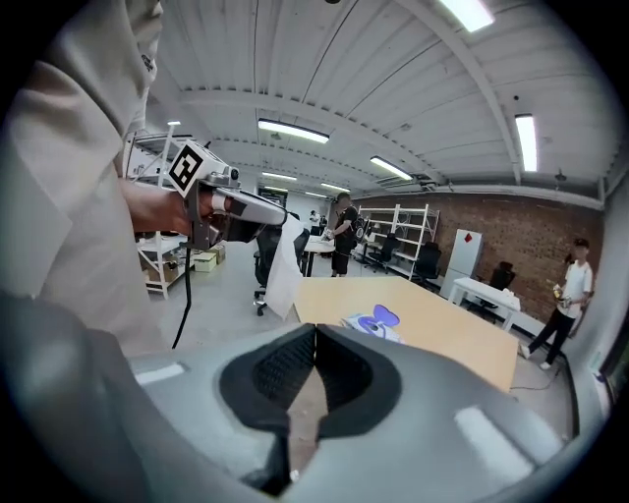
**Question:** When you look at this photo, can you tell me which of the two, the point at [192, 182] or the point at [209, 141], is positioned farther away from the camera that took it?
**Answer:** Farther: the point at [209, 141]

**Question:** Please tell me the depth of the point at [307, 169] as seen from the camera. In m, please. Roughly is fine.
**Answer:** Around 5.0 m.

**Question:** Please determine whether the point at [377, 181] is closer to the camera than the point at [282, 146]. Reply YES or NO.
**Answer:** NO.

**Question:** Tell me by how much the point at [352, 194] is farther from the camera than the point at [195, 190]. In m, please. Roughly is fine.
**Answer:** The gap is 6.2 m.

